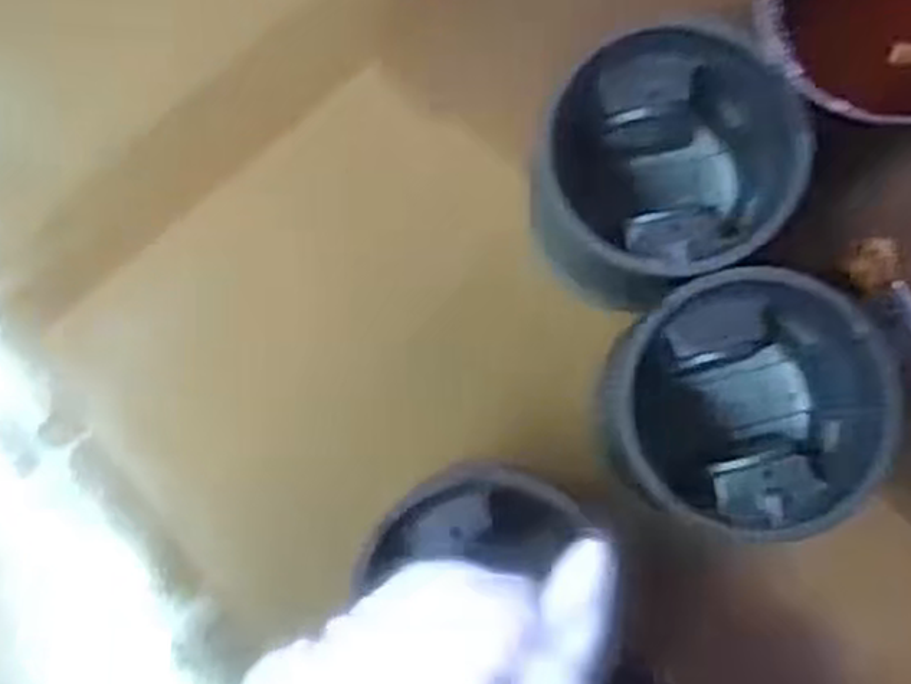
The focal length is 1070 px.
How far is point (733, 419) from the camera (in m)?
0.354
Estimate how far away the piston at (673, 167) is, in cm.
40.6
